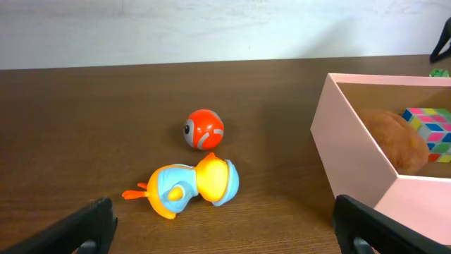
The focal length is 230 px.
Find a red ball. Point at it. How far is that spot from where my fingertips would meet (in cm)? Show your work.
Where the fingertips would meet: pixel (223, 208), depth ≈ 9.5 cm
Red ball: pixel (204, 125), depth ≈ 31.1 cm
Ahead = object depth - fingertip depth = 31.1 - 9.5 = 21.6 cm
Right of the fingertips ≈ -2.8 cm
Down from the fingertips ≈ -3.6 cm
Straight-line distance = √(ahead² + right² + down²) = √(21.6² + (-2.8)² + (-3.6)²) = 22.1 cm
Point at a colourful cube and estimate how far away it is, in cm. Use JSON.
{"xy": [430, 120], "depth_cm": 31.0}
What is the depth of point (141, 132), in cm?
37.3
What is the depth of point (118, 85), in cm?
49.8
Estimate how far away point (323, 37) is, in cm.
60.1
